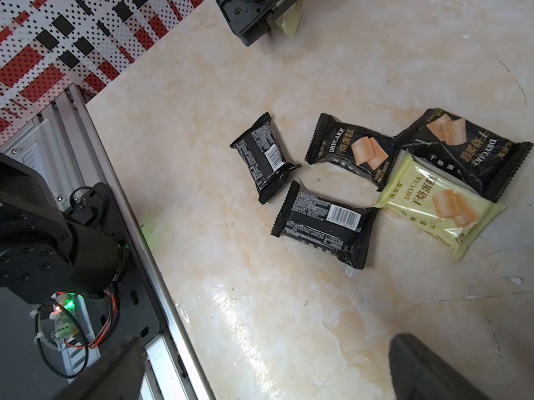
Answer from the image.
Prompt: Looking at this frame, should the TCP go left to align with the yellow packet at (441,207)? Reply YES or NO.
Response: NO

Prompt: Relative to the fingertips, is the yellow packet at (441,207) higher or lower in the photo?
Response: higher

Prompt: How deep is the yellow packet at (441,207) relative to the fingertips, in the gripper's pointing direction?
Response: 12.7 centimeters

